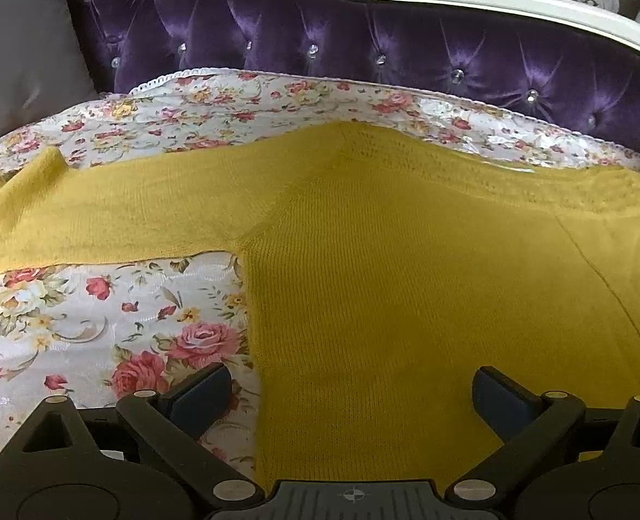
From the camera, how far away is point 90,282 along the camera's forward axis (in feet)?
0.574

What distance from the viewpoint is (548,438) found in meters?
0.069

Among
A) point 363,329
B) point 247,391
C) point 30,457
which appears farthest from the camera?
point 363,329

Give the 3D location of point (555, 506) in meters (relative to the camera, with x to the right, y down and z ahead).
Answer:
(0.037, 0.039, 0.048)

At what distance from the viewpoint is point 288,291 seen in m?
0.177

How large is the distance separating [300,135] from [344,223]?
13.2cm

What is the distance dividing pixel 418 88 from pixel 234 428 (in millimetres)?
476

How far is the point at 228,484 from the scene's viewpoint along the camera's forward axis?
2.41 inches

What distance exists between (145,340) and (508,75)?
49.0 cm

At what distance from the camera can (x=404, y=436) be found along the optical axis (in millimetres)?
123

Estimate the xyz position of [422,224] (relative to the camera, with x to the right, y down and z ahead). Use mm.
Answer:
(59, -21, 231)

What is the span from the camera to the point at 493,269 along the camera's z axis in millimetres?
204

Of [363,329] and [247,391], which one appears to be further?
[363,329]

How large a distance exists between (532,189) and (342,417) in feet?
0.845

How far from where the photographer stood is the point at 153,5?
47.6cm

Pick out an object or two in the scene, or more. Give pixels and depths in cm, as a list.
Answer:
- floral sheet (84, 317): 15.7 cm
- mustard sweater (412, 268): 19.8 cm

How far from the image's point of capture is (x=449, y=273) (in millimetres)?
197

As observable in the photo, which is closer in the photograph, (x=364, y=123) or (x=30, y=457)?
(x=30, y=457)
